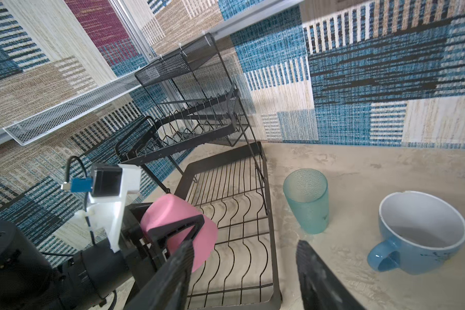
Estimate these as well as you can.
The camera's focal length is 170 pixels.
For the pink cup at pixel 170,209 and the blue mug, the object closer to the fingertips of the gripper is the pink cup.
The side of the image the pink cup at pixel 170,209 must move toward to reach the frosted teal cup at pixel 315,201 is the right.
